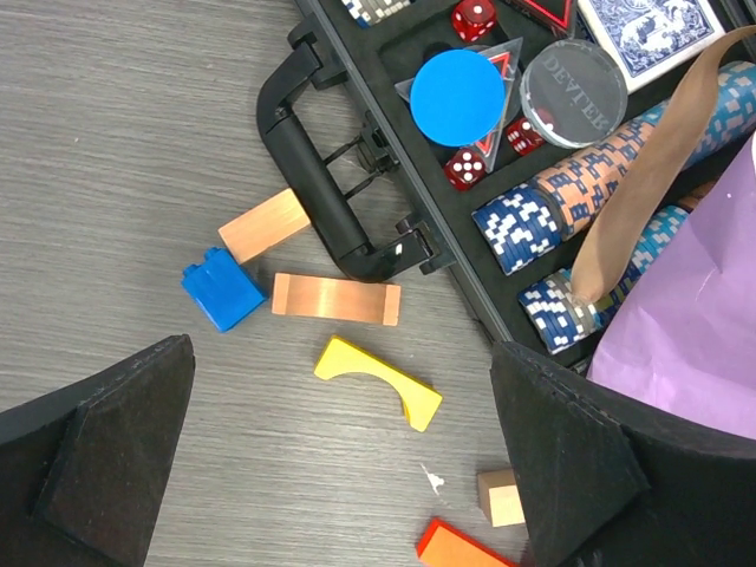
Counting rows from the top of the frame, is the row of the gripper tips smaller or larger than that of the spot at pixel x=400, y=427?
smaller
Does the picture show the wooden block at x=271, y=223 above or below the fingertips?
above
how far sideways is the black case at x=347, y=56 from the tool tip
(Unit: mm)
3 mm to the right
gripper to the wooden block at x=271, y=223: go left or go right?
left
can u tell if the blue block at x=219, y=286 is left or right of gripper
left
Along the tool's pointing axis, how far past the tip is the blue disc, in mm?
170 mm
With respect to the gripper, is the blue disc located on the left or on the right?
right
